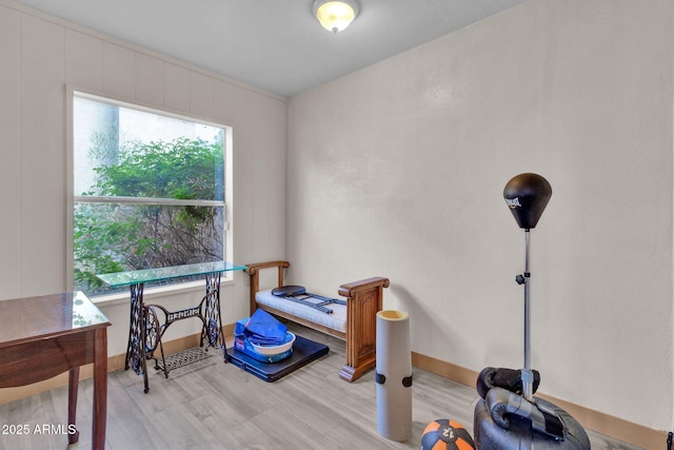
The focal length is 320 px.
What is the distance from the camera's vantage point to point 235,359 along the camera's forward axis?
2.67 m

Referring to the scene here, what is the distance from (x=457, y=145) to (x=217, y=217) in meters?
2.36

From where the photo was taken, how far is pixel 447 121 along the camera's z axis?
96.8 inches

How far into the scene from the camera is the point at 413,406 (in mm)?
2123

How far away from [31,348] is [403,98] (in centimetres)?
274

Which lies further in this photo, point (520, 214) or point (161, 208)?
point (161, 208)

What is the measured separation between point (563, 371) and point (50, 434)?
119 inches

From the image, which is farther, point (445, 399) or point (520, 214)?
point (445, 399)

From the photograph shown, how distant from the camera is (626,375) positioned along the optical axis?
1.78 m

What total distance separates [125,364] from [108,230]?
1.08 m

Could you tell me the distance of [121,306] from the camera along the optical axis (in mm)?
2588

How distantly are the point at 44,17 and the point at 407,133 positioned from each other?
8.87 ft

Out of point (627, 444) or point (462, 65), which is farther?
point (462, 65)

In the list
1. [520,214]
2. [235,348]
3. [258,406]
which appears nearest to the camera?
[520,214]

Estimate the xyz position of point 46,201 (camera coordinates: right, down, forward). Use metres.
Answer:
(-2.03, -0.16, 2.25)

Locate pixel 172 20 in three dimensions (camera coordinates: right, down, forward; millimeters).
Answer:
(-1158, -1436, 2270)

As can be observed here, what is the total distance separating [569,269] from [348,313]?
1.48 m

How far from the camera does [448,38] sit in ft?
8.00

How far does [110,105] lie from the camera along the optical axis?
2.59m

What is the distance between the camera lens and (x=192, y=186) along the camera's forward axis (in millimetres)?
3113

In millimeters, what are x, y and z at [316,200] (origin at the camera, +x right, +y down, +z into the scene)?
(-220, -259, 3457)

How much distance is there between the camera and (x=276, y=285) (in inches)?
146

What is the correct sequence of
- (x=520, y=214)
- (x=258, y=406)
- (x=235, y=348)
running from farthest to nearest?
(x=235, y=348)
(x=258, y=406)
(x=520, y=214)
